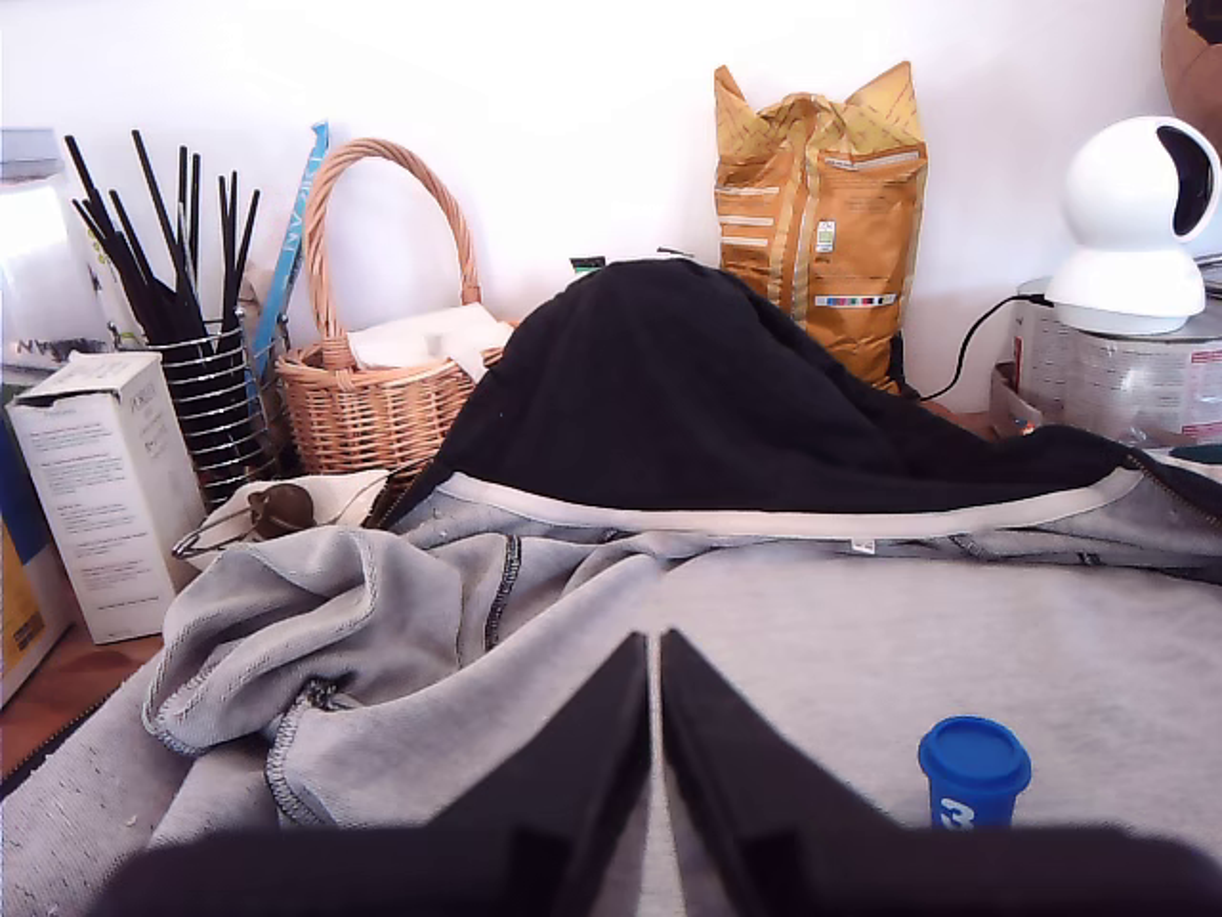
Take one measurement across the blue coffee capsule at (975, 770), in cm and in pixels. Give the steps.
True span ≈ 3.6 cm
Edges: (926, 775), (1032, 765)
Span in the image = √((1032 - 926)² + (775 - 765)²) = 106 px
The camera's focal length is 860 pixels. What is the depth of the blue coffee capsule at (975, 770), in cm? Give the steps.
Depth = focal length · true span / span in the image = 860 · 3.6 / 106 = 29.2 cm
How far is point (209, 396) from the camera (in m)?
0.591
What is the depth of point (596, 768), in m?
0.089
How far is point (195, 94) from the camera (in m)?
0.690
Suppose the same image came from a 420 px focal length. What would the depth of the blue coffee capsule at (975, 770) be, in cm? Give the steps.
Depth = focal length · true span / span in the image = 420 · 3.6 / 106 = 14.3 cm
